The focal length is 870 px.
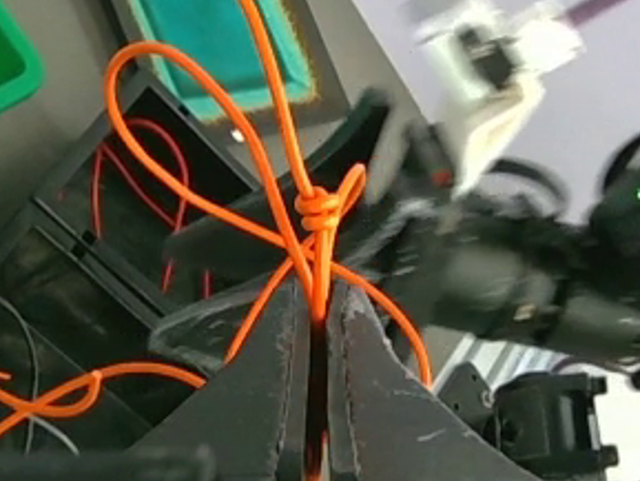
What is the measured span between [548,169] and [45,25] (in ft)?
1.636

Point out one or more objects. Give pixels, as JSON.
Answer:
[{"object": "tight knot", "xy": [324, 207]}]

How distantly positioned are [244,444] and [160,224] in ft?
1.630

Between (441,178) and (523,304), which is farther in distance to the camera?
(523,304)

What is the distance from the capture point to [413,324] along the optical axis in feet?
1.074

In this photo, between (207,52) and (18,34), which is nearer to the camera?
(18,34)

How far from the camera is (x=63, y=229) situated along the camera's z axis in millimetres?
428

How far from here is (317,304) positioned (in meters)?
0.132

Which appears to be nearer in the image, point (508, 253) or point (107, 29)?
point (508, 253)

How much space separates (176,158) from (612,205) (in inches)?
11.41

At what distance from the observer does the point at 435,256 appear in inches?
12.25

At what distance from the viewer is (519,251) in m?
0.338

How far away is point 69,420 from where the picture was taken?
18.85 inches

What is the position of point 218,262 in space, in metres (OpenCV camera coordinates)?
(-0.047, 0.010, 0.397)

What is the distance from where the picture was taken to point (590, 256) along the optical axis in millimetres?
336

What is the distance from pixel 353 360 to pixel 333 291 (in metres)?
0.033

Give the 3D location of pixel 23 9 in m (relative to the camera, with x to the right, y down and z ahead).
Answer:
(-0.192, -0.149, 0.549)

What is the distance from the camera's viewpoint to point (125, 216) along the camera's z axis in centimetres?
55.1
